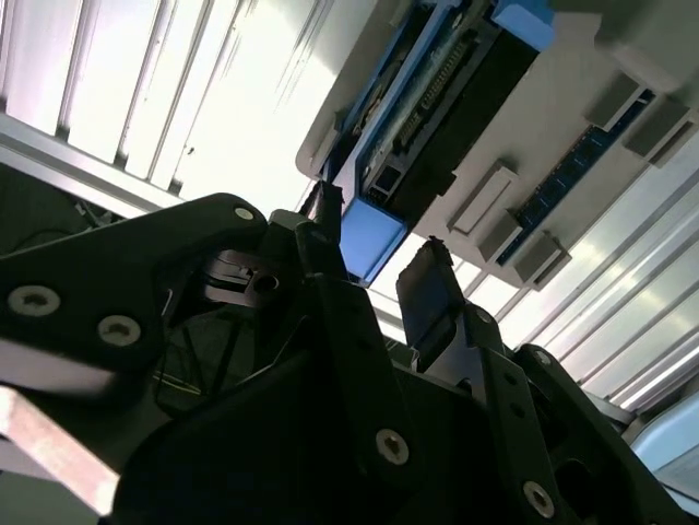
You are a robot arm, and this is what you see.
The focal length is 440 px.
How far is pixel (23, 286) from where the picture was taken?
6.2 centimetres.

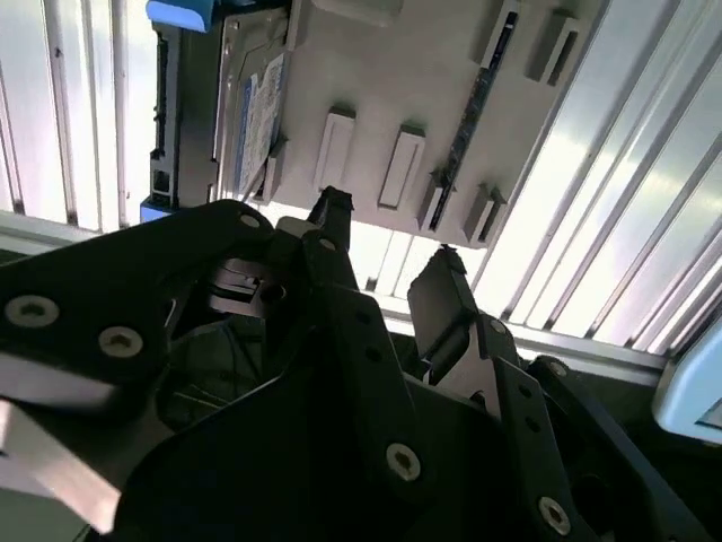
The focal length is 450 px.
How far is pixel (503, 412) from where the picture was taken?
8.5 centimetres.

